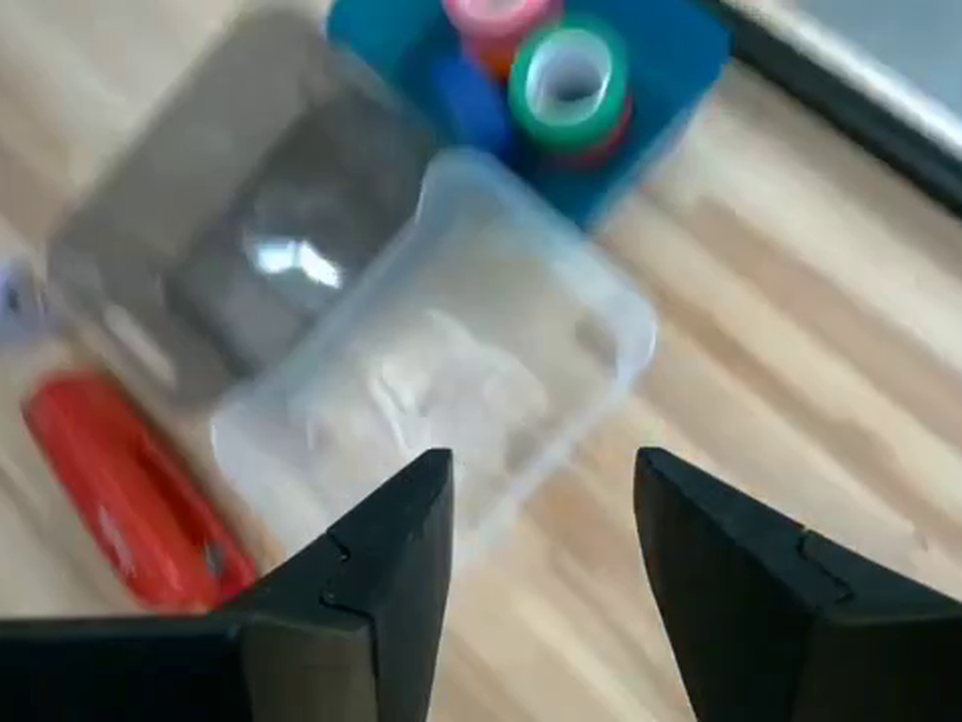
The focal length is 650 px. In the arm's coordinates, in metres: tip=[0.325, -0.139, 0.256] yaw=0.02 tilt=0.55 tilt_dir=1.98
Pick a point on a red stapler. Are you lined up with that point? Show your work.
Red stapler: pixel (179, 558)
Where the gripper would land: (616, 459)
Gap right in the picture ≈ -0.232 m
Gap up in the picture ≈ -0.054 m
Picture right, in the arm's axes = (cos(yaw), sin(yaw)) = (cos(0.02), sin(0.02)) = (1.000, 0.020)
Picture up, in the arm's axes = (-sin(yaw), cos(yaw)) = (-0.020, 1.000)
Move = gap right × picture right + gap up × picture up = -0.232 × (1.000, 0.020) + (-0.054) × (-0.020, 1.000) = (-0.231, -0.059) m
New position = tip + move = (0.325, -0.139) + (-0.231, -0.059) = (0.094, -0.198) m
Length of the move = √((-0.231)² + (-0.059)²) = 0.238 m
Lined up (within 0.02 m)? 0.238 ≥ 0.02, so no
